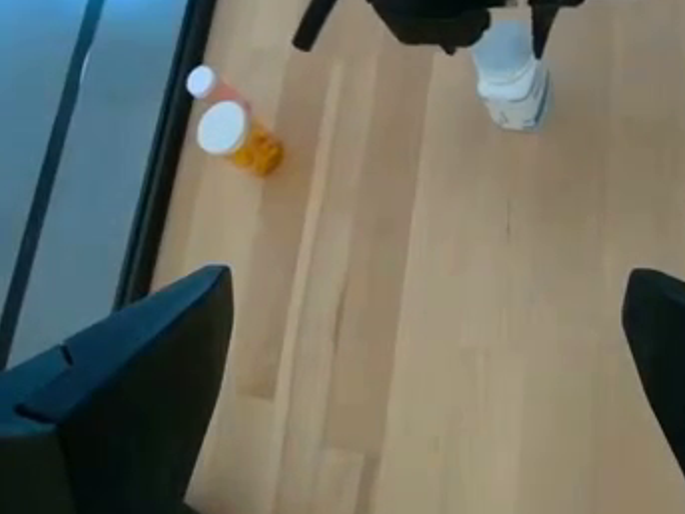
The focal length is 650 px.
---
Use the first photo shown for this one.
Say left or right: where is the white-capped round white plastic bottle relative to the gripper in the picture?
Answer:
right
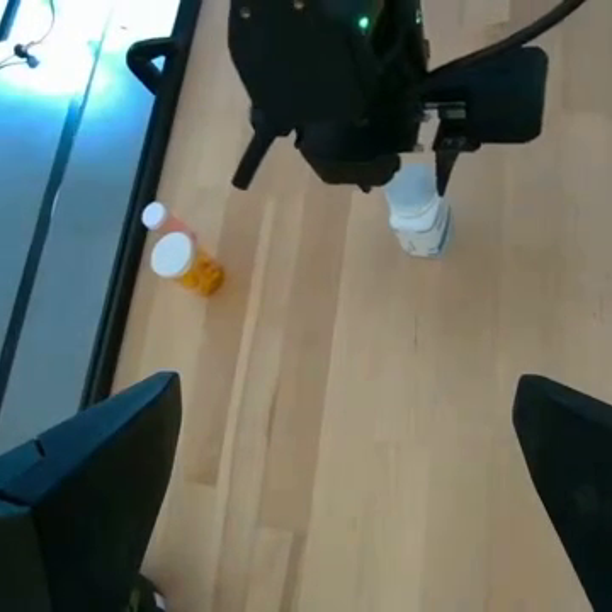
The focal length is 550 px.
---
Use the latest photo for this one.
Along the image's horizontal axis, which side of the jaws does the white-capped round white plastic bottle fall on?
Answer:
right
